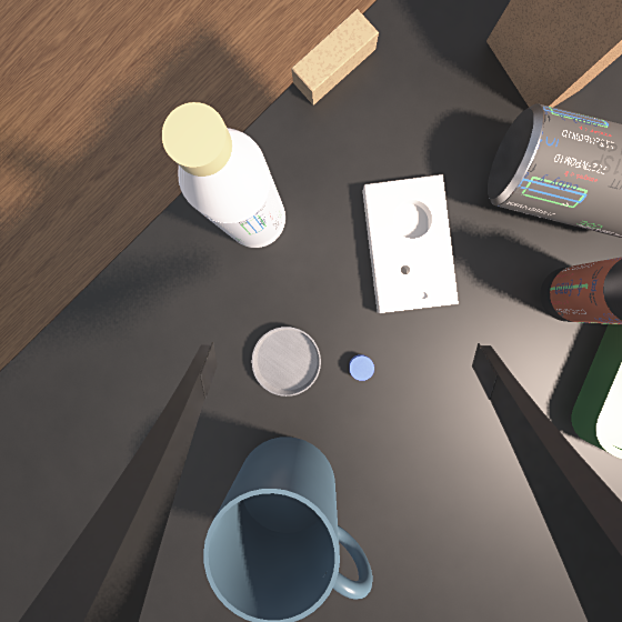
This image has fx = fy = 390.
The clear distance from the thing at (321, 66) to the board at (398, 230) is 8.6 cm.
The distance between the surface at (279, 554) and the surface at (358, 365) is 16.1 cm.
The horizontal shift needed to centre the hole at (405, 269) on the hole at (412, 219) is 4.2 cm.
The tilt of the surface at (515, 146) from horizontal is 90°.
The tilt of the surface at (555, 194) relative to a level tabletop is 53°.
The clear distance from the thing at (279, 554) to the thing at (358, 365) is 7.0 cm.
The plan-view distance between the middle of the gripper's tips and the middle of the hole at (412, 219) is 11.3 cm.
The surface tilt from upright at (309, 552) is 0°.
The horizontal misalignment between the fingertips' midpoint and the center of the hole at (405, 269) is 7.8 cm.
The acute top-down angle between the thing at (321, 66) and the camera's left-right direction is 41°.
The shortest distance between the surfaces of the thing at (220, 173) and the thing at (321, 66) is 8.3 cm.
